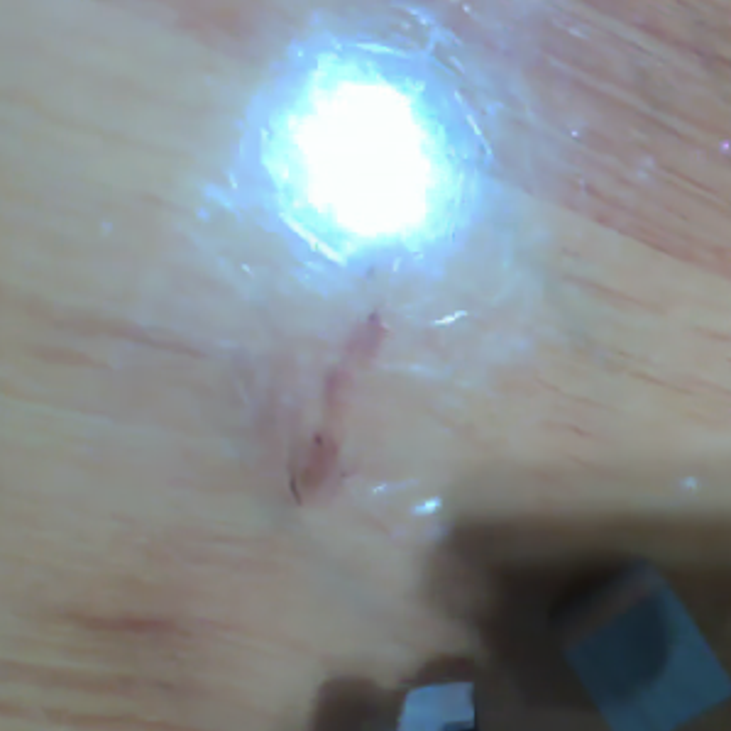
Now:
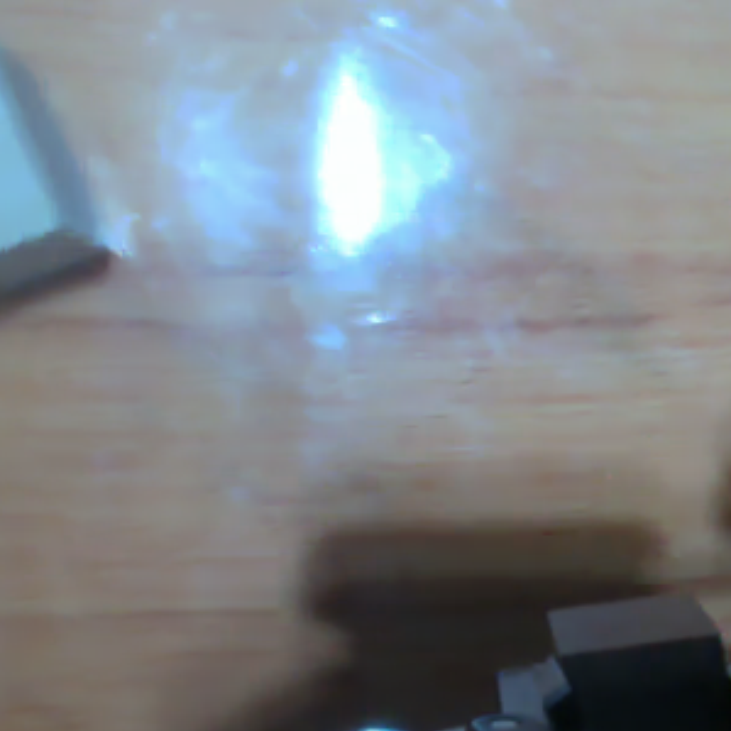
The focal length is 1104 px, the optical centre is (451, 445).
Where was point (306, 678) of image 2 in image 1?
out of view
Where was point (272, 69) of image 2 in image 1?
out of view
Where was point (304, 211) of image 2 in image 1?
out of view
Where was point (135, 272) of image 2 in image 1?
out of view
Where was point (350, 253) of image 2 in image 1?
out of view
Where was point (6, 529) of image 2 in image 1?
out of view
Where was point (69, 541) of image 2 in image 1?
out of view
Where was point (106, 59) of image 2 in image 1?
out of view
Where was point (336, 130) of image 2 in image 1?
out of view
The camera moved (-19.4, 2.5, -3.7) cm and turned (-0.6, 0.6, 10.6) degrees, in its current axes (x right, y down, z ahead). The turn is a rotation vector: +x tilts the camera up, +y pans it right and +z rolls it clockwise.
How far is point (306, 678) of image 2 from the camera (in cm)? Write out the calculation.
Match in image 1: out of view, so can't triangulate
Depth ≈ 30.8 cm
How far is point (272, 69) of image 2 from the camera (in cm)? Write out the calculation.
Match in image 1: out of view, so can't triangulate
Depth ≈ 29.3 cm
